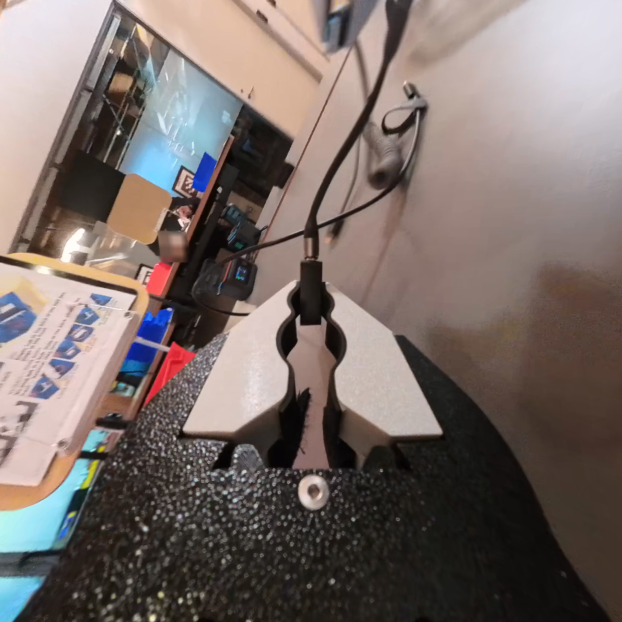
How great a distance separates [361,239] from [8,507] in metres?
0.51

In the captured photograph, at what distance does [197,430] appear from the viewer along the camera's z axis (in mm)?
64

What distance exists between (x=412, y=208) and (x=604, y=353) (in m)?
0.14

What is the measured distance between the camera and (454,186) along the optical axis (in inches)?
6.74

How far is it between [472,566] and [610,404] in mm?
81

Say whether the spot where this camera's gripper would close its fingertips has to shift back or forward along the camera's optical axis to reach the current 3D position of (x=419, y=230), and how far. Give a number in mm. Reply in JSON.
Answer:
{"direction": "forward", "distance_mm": 30}

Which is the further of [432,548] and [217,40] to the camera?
[217,40]

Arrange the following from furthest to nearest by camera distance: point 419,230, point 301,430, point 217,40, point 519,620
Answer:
point 217,40
point 301,430
point 419,230
point 519,620

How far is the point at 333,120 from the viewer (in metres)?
0.46

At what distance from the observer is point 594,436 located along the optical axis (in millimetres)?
83

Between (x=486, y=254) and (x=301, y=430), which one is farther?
(x=301, y=430)

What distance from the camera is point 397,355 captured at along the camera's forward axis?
0.284ft

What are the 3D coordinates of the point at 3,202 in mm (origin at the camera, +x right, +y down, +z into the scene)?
(-3249, -1146, 2759)

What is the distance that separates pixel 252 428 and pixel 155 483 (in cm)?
2.2

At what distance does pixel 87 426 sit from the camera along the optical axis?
1.194ft

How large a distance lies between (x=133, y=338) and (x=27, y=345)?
0.419 ft

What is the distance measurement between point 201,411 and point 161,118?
4.36 metres

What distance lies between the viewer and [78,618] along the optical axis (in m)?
0.04

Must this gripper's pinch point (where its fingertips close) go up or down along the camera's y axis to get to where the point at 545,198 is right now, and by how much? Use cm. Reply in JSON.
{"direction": "up", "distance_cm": 3.8}

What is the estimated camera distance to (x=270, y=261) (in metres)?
0.46

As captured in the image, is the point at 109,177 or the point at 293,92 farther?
the point at 293,92

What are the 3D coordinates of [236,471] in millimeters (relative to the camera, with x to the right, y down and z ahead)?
(-15, 33, 53)

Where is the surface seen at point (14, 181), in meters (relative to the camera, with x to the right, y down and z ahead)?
(-3.132, -1.368, 2.759)

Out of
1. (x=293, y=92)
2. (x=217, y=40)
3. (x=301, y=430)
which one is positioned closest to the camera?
(x=301, y=430)

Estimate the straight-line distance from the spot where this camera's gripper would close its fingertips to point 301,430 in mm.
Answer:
124

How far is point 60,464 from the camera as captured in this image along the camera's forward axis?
0.34 m

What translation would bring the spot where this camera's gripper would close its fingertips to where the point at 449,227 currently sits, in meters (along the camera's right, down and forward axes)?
(0.086, -0.037, 0.009)
